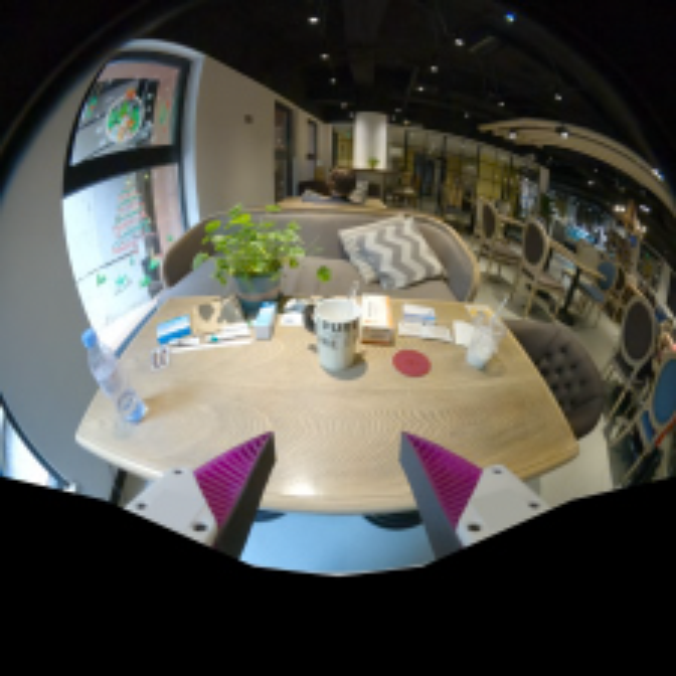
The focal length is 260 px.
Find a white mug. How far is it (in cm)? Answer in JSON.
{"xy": [333, 330], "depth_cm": 49.5}
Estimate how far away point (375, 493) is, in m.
0.35
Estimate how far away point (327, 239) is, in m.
1.58
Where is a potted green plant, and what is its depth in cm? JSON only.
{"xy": [251, 251], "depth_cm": 62.2}
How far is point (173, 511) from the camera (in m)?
0.06
